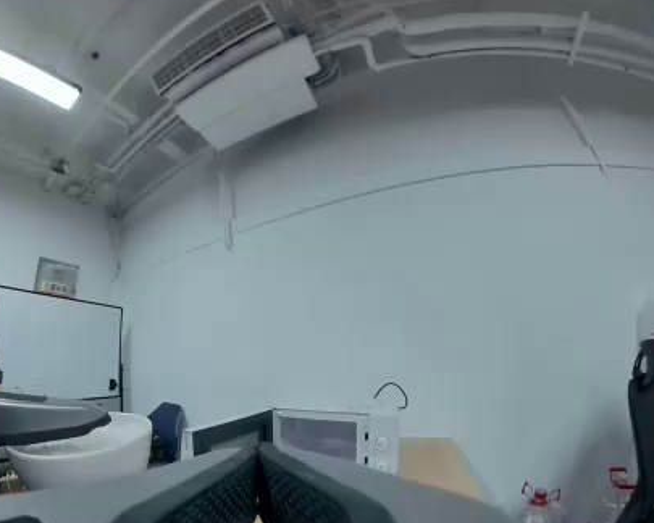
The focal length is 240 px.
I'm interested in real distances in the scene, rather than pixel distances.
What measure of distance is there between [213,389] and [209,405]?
0.127 metres

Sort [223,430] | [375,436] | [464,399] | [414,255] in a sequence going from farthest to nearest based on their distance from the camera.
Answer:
[414,255] → [464,399] → [375,436] → [223,430]

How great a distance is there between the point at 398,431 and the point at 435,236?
3.332ft

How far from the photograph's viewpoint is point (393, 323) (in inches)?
48.08

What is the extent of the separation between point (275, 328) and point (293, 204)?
81.6cm

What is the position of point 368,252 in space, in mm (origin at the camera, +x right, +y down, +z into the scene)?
(228, -50, 1382)

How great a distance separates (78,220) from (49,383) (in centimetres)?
174.9

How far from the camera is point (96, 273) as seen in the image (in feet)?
6.047

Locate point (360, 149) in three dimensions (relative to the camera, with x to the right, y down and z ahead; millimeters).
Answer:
(236, -731, 1632)

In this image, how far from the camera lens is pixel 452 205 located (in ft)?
4.429

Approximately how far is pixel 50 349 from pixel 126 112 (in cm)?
195.0

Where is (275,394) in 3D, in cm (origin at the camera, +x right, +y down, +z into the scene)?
(-27.2, 75.6, 122.9)

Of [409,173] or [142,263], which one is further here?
[142,263]

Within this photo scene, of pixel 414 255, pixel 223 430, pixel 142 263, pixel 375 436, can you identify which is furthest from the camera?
pixel 142 263

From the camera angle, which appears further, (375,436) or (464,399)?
(464,399)

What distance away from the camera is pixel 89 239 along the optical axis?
73.26 inches

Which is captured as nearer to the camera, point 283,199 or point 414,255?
point 414,255

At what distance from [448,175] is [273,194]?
1091mm

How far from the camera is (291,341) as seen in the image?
1.319 metres

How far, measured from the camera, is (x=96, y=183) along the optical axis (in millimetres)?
1781

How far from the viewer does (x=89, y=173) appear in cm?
167.6

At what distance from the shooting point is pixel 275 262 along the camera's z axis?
4.979 feet

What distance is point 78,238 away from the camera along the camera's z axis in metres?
1.741
